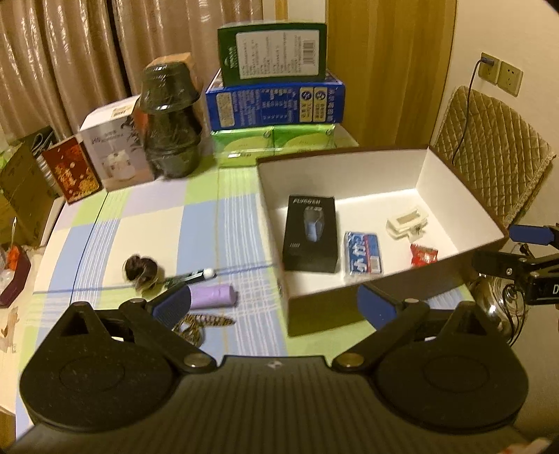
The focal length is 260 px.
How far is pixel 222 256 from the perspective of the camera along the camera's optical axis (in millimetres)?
418

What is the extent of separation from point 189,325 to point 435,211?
486 mm

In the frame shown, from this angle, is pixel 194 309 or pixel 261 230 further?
pixel 261 230

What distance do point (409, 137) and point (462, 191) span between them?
597 millimetres

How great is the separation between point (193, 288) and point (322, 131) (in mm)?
397

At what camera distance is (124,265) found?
0.358 meters

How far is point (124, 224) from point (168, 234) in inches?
4.60

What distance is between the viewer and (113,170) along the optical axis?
1.675ft

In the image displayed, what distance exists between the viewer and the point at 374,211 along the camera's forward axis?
471 millimetres

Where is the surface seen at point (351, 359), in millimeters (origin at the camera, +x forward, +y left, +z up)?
(60, -20, -36)

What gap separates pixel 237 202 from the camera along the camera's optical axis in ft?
1.659

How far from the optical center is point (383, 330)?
0.072 metres

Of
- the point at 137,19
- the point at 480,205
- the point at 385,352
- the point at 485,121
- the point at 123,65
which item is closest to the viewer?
the point at 385,352

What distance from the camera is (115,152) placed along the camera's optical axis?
0.482 m

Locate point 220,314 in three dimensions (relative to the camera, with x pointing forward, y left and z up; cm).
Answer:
(34.7, 7.6, -12.9)

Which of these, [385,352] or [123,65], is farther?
[123,65]

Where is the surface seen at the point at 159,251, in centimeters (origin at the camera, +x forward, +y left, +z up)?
(42.5, 20.2, -5.1)

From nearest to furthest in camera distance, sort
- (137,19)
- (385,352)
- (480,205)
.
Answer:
(385,352)
(480,205)
(137,19)

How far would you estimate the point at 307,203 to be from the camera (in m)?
0.427

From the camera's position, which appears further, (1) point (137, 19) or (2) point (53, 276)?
(1) point (137, 19)

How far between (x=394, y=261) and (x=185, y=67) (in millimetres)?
517

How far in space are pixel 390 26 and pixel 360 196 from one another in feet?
1.812

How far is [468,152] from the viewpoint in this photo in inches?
25.65
